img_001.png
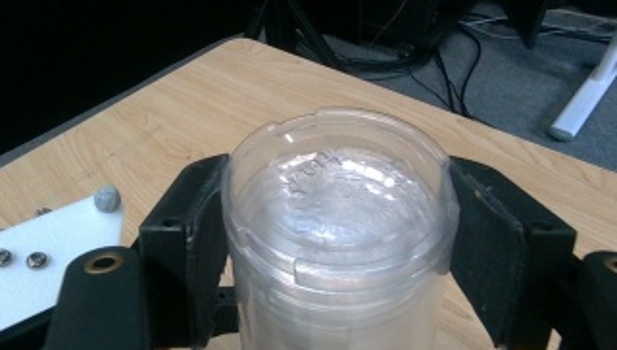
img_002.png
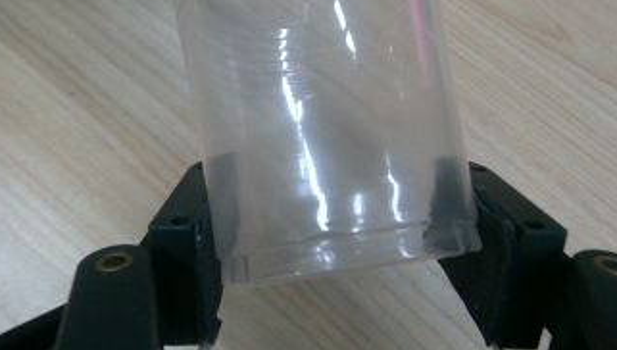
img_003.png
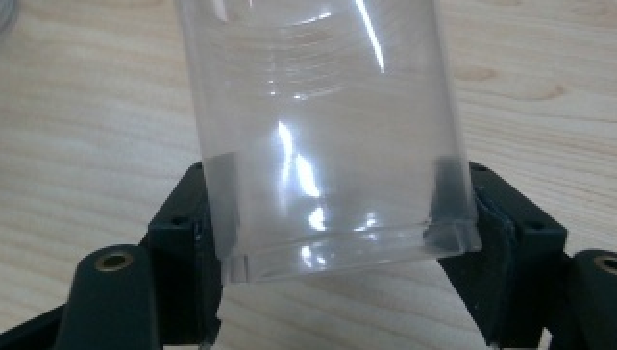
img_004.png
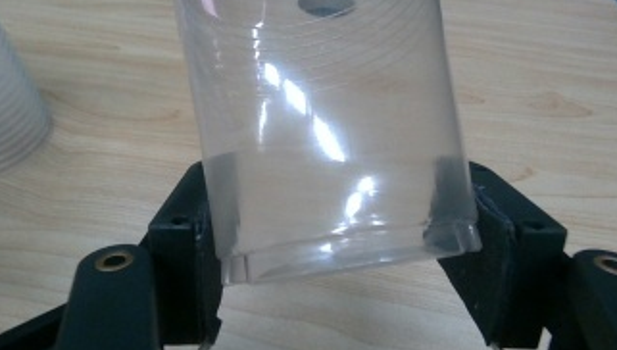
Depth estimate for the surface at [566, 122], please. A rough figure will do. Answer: 26 cm.
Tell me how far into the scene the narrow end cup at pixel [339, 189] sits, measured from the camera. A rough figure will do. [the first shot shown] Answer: 9 cm.
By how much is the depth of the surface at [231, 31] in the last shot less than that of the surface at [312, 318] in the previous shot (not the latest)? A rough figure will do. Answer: 7 cm.
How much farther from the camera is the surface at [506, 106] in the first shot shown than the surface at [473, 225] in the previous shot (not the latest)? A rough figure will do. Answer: 133 cm.
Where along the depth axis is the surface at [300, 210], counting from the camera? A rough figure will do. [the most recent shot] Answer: 7 cm.
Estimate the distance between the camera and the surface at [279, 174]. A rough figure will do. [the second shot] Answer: 7 cm.
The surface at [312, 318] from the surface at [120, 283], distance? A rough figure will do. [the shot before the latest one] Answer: 10 cm.
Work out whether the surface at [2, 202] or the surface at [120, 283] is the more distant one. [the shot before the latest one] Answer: The surface at [2, 202].
